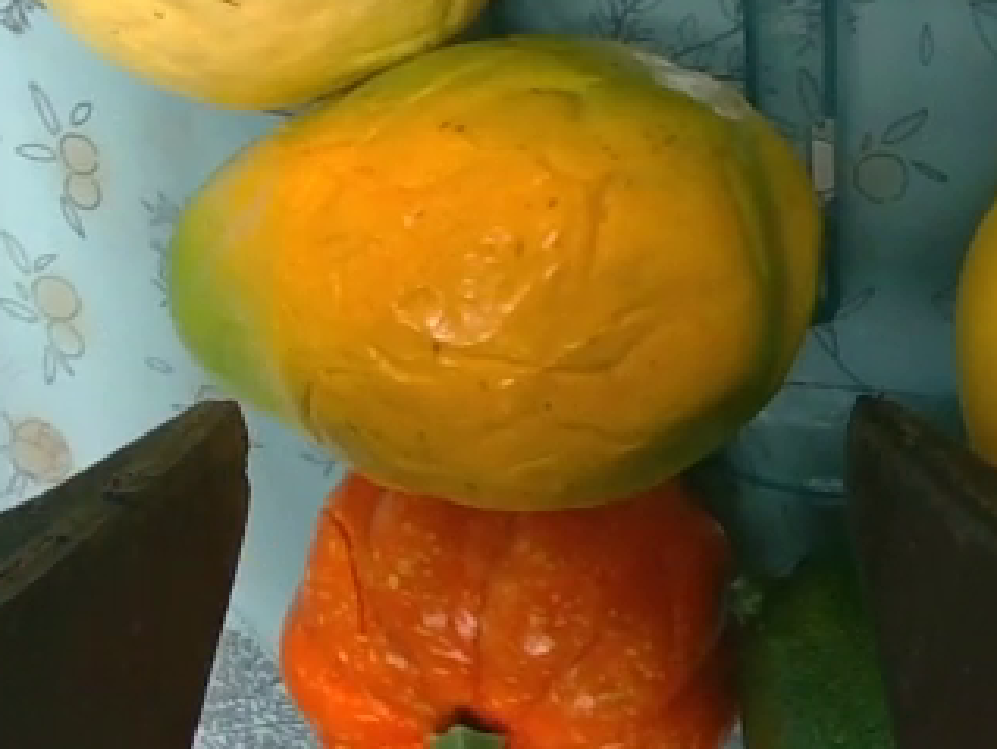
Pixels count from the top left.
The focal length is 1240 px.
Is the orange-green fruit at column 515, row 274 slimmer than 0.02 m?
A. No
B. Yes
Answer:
A
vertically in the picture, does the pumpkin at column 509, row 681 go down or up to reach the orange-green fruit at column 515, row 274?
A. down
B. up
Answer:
B
